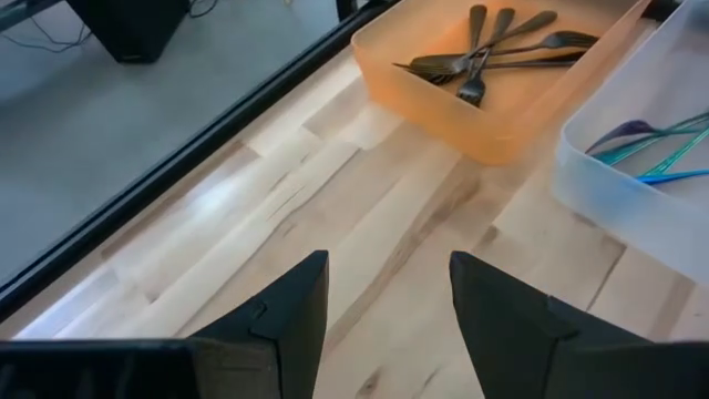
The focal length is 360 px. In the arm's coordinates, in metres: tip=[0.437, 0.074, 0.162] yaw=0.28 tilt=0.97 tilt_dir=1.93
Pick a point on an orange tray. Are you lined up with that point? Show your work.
Orange tray: pixel (530, 88)
Where the gripper would land if lowered straight down: (402, 370)
Gap right in the image ≈ 0.148 m
Gap up in the image ≈ 0.256 m
Image right, in the arm's axes = (cos(yaw), sin(yaw)) = (cos(0.28), sin(0.28)) = (0.961, 0.276)
Image up, in the arm's axes = (-sin(yaw), cos(yaw)) = (-0.276, 0.961)
Move = gap right · image right + gap up · image up = 0.148 · (0.961, 0.276) + 0.256 · (-0.276, 0.961) = (0.072, 0.287) m
Target = tip + move = (0.437, 0.074) + (0.072, 0.287) = (0.509, 0.361) m
Length of the move = √(0.072² + 0.287²) = 0.296 m
Lined up (within 0.02 m)? 0.296 ≥ 0.02, so no
